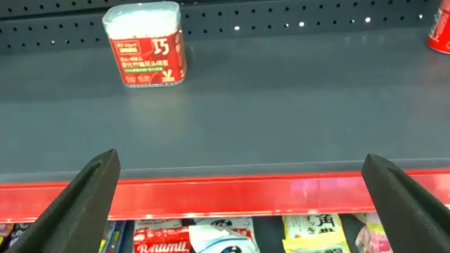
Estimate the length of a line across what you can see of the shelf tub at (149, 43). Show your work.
True span ≈ 8.6 cm
Endpoints: (111, 48), (183, 40)
Span in pixels = √((183 − 111)² + (48 − 40)²) = 72 px
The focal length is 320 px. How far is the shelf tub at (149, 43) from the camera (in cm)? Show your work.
Distance from the camera = focal length × true span ÷ span in pixels = 320 × 8.6 ÷ 72 = 38.2 cm
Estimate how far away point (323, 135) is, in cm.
31.9
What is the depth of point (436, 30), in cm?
42.0
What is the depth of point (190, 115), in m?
0.360
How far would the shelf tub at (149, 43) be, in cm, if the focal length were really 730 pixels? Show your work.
Distance from the camera = focal length × true span ÷ span in pixels = 730 × 8.6 ÷ 72 = 87.2 cm
